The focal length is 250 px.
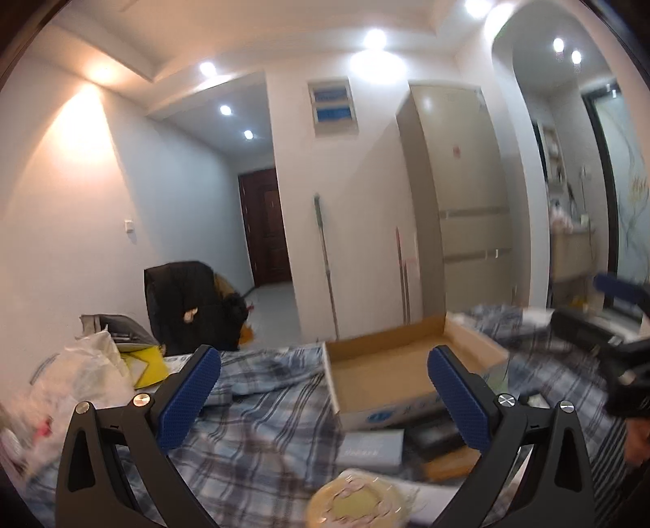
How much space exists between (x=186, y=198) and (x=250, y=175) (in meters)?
1.979

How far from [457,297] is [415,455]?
131.2 cm

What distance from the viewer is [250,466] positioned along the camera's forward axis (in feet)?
0.672

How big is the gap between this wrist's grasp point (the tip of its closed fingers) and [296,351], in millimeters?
363

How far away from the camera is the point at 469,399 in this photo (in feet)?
0.228

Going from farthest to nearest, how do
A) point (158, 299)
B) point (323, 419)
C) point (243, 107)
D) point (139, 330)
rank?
point (243, 107) > point (158, 299) > point (139, 330) > point (323, 419)

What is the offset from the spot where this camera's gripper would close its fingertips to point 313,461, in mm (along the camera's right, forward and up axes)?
(-12, 86, -170)

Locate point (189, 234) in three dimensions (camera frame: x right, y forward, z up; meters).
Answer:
(-1.552, 2.537, 0.454)

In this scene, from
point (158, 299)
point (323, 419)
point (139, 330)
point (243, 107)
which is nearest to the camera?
point (323, 419)

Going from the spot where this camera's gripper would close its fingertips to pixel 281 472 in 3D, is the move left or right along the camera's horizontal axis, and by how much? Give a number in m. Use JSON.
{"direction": "left", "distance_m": 0.045}

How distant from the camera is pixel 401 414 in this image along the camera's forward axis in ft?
0.807

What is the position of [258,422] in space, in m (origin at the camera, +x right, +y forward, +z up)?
(-0.085, 0.270, -0.189)

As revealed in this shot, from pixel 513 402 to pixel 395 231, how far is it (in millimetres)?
1618

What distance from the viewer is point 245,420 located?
0.270 meters

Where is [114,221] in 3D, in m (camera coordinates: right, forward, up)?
(-1.597, 1.368, 0.404)

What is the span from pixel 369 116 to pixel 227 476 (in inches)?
79.70

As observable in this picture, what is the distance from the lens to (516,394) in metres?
0.232

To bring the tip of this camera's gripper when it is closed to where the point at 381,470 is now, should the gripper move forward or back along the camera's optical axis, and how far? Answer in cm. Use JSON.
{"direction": "forward", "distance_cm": 5.4}

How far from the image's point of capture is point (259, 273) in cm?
454.2

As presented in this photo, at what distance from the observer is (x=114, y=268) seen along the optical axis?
4.469 feet

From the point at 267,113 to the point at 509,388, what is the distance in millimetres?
3270

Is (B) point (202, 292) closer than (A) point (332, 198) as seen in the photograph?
Yes

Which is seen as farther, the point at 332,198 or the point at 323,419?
the point at 332,198

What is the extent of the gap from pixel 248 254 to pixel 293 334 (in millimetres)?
2602

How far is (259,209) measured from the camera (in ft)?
14.169

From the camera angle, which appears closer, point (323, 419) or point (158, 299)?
point (323, 419)

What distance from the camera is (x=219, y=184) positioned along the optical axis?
344.2 cm
